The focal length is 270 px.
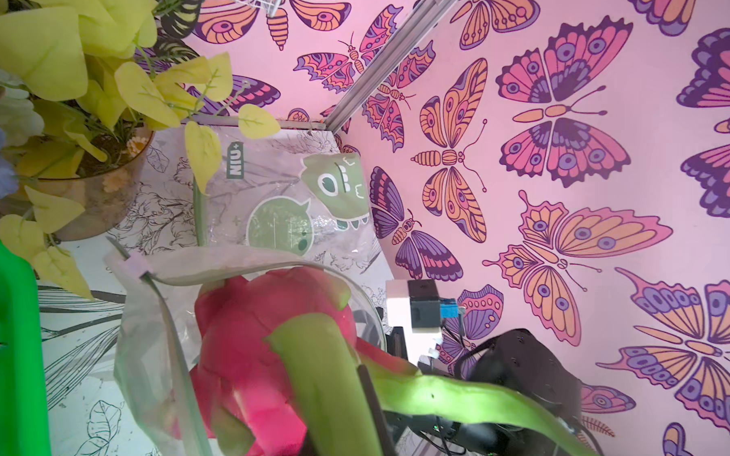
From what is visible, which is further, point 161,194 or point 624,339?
point 624,339

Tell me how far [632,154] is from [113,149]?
677 millimetres

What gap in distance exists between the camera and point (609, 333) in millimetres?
479

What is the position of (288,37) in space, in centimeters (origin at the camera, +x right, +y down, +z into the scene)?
(-13.6, -31.7, 47.1)

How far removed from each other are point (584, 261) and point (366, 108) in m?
0.555

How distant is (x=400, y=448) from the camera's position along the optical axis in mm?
531

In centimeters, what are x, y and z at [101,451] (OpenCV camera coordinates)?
(-29.0, 23.1, 28.3)

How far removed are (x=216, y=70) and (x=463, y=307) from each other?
62.0 centimetres

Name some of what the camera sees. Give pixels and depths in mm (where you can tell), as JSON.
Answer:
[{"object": "potted plant", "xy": [77, 189], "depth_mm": 251}, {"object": "clear zip-top bag", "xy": [148, 346]}]

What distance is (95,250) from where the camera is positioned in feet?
1.099

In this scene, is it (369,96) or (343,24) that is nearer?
(343,24)

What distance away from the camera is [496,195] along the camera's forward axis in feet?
1.812

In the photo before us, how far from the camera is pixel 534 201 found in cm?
51.2

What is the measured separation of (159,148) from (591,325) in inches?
30.79

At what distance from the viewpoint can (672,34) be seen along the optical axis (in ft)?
1.238

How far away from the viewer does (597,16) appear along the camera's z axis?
1.364 feet

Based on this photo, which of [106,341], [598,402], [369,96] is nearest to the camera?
[106,341]

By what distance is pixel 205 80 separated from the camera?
0.237m
